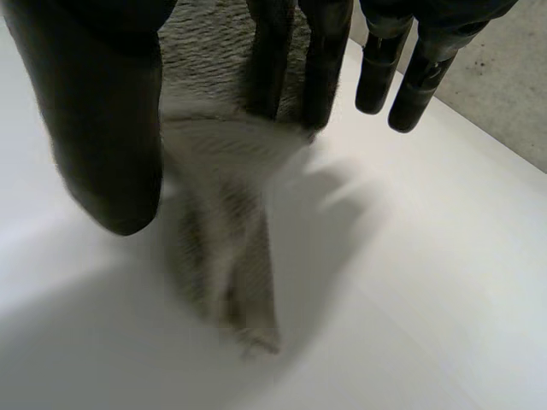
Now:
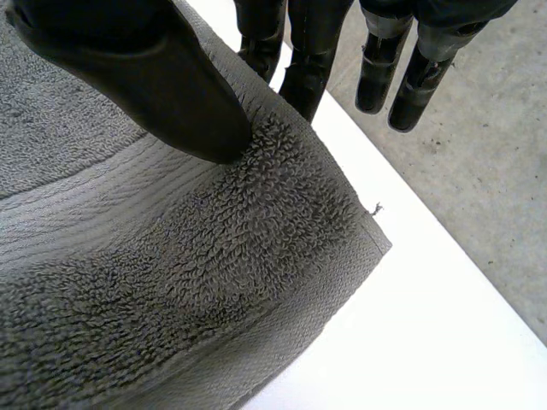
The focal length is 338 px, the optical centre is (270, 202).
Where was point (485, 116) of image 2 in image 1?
[528, 25]
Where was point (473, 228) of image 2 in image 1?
[532, 137]
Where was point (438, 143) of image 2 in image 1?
[482, 64]
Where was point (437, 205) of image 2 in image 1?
[491, 124]
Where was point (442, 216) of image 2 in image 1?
[498, 134]
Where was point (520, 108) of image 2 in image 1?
out of view
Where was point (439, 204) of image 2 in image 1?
[494, 123]
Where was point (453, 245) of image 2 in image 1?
[517, 157]
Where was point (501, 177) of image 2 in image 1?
out of view
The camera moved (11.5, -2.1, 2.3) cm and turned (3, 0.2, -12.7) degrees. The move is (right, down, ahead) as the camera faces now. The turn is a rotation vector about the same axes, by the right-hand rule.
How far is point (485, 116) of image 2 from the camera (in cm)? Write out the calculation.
Same point in image 1: (528, 25)
Lens distortion: small
With the camera's turn undone = (528, 25) rotated by (-3, -0.2, 12.7) degrees = (551, 106)
Parallax in x = 551 - 485 = 66 px
Pixels from centre = 551 - 270 = 281 px
Depth = (focal length * move right - pixels from centre * move ahead) / parallax = (338 * 11.5 - 281 * 2.3) / 66 = (3887 - 646.3) / 66 = 3240.7 / 66 = 49.1 cm
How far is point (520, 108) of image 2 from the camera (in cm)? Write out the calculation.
Same point in image 1: out of view, so can't triangulate
Estimated depth ~ 45.5 cm
